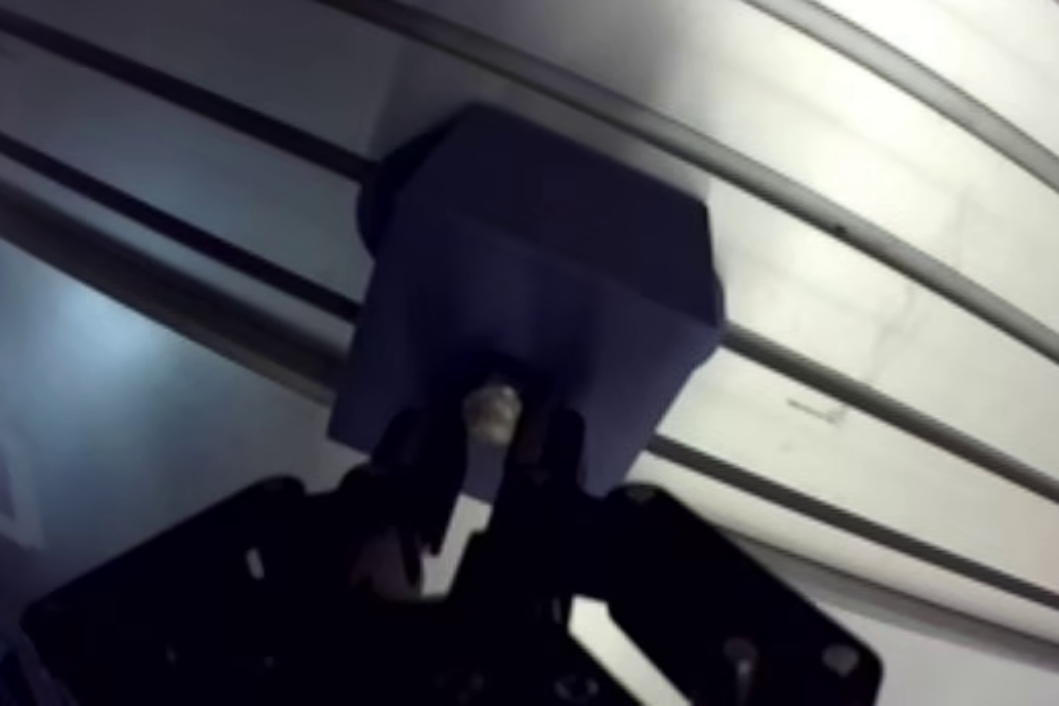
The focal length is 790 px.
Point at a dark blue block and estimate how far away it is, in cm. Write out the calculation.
Position in the image: (543, 250)
Edges: (376, 270), (720, 332)
Span in pixels = √((720 − 376)² + (332 − 270)²) = 350 px
Physical span ≈ 7.7 cm
Depth = focal length × physical span ÷ span in pixels = 790 × 7.7 ÷ 350 = 17.4 cm
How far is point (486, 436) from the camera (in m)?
0.17
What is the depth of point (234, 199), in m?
0.24
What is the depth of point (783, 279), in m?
0.24
